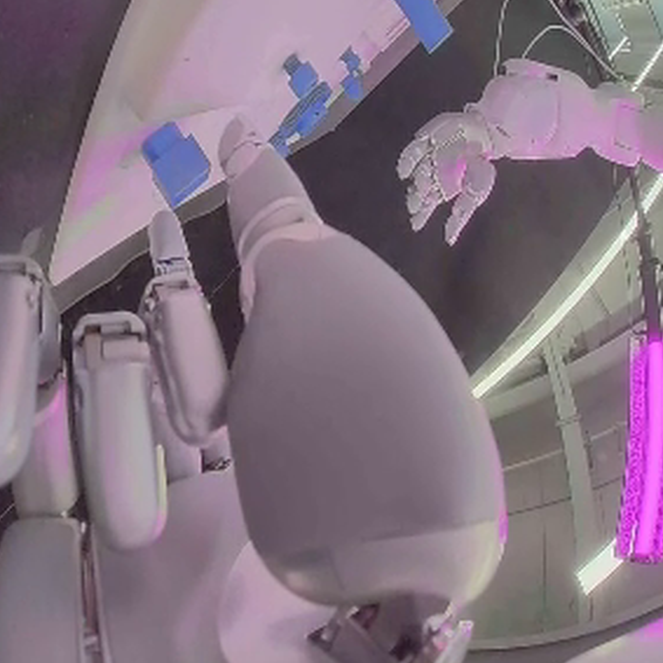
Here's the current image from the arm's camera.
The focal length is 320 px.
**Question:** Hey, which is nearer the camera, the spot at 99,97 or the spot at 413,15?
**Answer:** the spot at 99,97

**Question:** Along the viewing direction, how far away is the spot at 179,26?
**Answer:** approx. 2.0 in

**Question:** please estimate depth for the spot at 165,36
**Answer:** approx. 2.0 in

